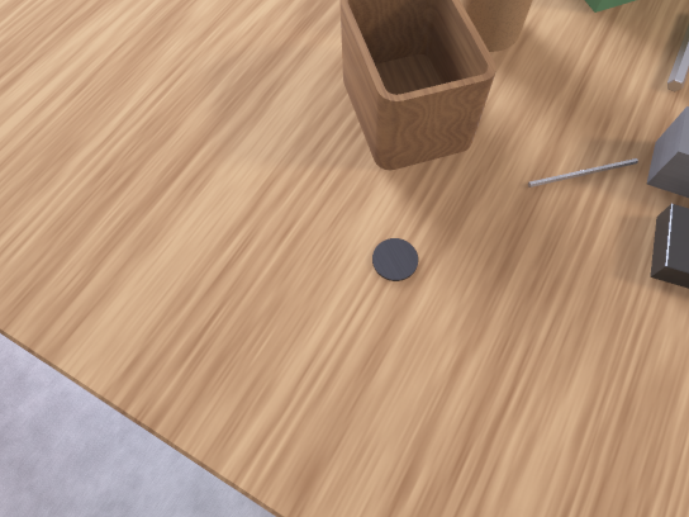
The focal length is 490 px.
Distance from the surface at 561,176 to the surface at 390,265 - 11.3 cm
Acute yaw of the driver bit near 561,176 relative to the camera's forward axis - 80 degrees
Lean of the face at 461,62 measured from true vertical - 0 degrees
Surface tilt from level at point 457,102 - 90 degrees
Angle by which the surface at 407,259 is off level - 0 degrees
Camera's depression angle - 66 degrees
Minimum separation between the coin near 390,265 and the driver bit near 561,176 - 7.8 cm
